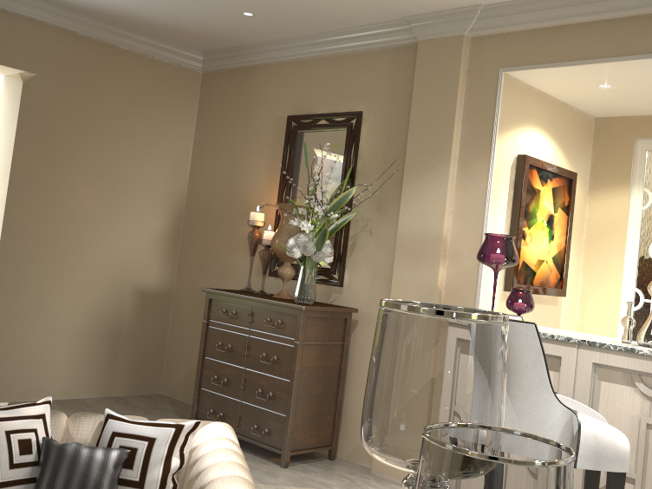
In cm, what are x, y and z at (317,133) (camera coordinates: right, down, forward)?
(-5, -66, 455)

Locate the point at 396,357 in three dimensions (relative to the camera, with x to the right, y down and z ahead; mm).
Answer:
(123, 196, 1348)

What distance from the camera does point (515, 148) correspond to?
388 centimetres

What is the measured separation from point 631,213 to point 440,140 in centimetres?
129

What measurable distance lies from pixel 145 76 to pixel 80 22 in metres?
0.57

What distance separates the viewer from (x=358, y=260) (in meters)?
4.25

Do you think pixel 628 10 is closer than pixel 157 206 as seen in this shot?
Yes

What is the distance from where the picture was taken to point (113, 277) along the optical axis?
4987 mm

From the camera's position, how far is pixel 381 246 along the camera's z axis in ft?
13.6

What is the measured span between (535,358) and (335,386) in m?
1.88

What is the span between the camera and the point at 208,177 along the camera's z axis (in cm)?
522

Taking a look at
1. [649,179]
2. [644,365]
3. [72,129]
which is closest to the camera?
[644,365]

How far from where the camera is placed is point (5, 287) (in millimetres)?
4466

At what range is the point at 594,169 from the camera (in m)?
4.51

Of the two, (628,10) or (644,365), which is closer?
(644,365)

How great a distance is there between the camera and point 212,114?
5.25m

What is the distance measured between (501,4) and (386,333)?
278cm

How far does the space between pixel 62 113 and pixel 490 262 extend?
2.79 metres

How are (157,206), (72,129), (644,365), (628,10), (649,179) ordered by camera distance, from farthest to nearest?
1. (157,206)
2. (72,129)
3. (649,179)
4. (628,10)
5. (644,365)

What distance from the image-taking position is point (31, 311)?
4.60 metres

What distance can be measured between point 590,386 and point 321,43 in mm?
2602

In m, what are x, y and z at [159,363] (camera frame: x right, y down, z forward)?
(-1.14, 0.82, 5.31)

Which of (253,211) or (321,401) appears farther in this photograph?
(253,211)
